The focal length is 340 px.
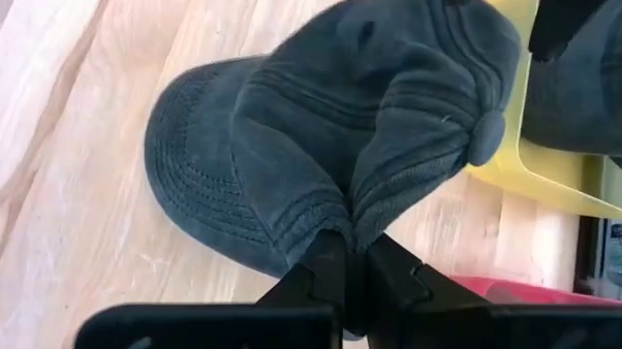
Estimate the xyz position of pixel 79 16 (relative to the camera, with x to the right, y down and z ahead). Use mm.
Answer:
(-159, -109, 232)

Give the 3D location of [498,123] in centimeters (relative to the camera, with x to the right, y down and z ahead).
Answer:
(5.7, -1.6, 10.1)

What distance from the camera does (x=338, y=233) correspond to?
3.80 inches

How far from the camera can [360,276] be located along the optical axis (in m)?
0.089

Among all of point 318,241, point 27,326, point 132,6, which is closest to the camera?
point 318,241

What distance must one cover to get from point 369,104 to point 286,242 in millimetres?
57

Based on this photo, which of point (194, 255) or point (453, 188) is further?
point (453, 188)

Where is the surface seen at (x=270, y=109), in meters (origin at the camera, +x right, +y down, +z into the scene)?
(-0.016, -0.026, 0.134)

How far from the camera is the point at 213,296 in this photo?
0.238 m

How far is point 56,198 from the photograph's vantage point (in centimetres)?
21.5

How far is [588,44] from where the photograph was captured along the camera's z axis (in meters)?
0.287

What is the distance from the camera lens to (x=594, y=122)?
30.1 cm

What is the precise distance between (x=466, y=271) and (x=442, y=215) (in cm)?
5.8

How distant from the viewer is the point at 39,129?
0.216 meters

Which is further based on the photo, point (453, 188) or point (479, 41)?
point (453, 188)

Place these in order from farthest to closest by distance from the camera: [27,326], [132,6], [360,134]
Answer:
[132,6] → [27,326] → [360,134]

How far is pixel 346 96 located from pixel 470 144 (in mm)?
47

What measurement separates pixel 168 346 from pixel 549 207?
41.7 cm

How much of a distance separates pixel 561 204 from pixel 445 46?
314mm

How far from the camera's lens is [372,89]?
12.1 centimetres

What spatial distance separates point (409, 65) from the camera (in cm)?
11.2

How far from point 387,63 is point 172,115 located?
0.141 metres

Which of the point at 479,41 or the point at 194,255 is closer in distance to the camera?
the point at 479,41
